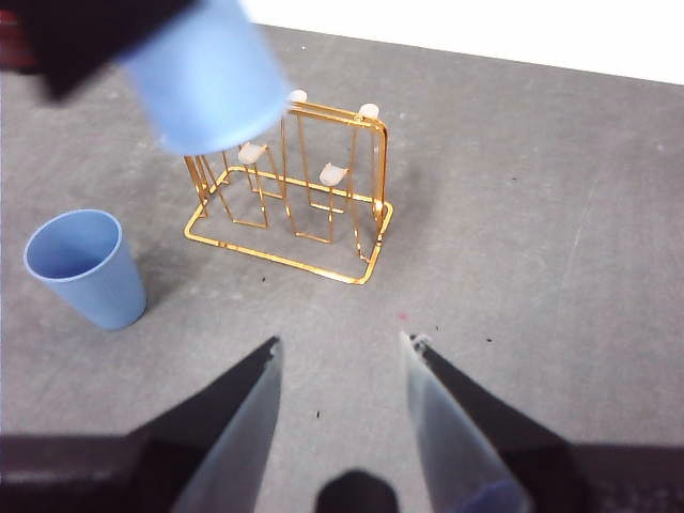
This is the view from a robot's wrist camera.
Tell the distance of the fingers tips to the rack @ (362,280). Approx. 0.394 m.
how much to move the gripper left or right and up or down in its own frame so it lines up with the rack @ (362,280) Right 0.015 m and down 0.144 m.
